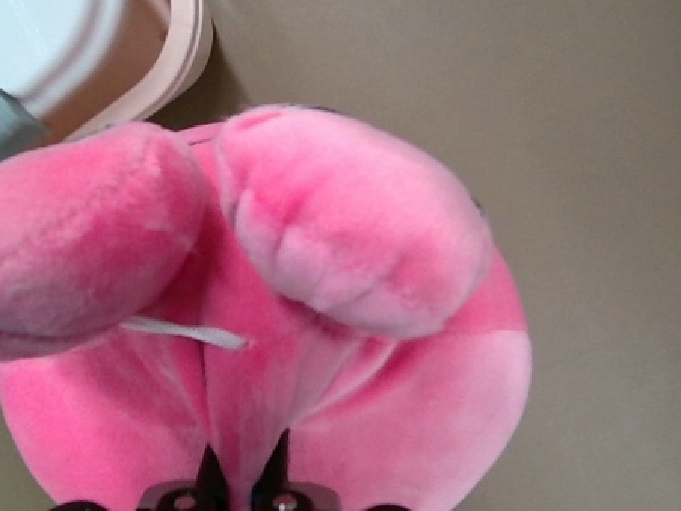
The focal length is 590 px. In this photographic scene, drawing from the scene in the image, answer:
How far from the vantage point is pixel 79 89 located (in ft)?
0.814

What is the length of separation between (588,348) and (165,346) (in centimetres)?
38.9

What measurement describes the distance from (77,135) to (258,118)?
0.168 meters

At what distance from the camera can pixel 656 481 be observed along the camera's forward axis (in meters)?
0.483

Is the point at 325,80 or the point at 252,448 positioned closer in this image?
the point at 252,448

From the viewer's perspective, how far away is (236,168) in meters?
0.145

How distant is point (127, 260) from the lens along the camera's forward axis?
5.19 inches

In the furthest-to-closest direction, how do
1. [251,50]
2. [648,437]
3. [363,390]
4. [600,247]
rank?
[648,437] > [600,247] > [251,50] > [363,390]

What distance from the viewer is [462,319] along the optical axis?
0.542 feet

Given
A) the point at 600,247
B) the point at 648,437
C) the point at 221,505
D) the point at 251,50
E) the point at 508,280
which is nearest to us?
the point at 221,505

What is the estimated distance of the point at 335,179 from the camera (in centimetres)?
14.1

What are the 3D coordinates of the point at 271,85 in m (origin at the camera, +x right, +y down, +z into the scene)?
(-0.050, -0.122, 0.417)

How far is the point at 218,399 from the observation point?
0.145m

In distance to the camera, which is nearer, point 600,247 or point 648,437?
point 600,247

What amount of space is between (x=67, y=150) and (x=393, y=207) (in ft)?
0.262

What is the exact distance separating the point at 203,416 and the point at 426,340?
0.063 metres

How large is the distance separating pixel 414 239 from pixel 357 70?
0.999ft

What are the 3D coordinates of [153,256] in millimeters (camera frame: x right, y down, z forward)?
(-45, 0, 137)

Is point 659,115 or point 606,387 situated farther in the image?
point 606,387

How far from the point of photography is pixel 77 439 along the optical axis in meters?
0.149

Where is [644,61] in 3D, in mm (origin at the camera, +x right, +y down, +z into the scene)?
(205, -132, 410)

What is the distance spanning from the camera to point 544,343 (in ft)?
1.505

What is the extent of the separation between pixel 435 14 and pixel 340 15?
0.065m
